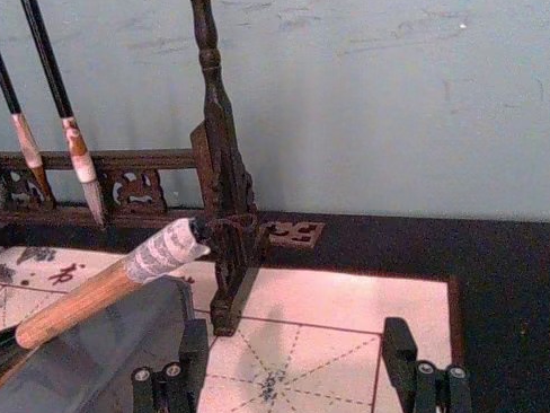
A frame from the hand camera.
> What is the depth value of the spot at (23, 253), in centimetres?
40.5 centimetres
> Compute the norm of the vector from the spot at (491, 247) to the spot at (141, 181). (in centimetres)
26.0 centimetres
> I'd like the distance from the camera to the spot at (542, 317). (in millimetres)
268 millimetres
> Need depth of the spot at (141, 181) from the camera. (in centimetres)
30.7 centimetres
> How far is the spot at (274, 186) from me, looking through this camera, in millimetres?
416 millimetres
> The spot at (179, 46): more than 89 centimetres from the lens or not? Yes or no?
No
